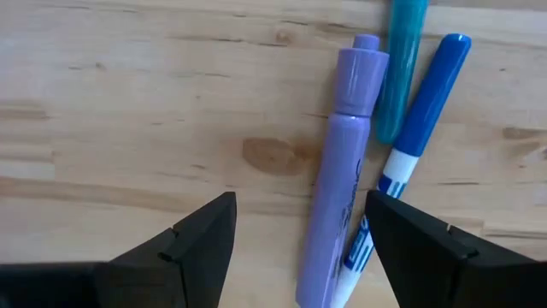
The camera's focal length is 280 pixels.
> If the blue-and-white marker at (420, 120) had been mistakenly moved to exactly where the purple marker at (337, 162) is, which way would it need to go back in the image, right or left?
right
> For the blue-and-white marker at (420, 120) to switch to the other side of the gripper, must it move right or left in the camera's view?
left
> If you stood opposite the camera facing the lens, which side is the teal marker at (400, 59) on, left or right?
left
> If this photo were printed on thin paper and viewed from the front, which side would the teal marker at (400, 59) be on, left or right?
right
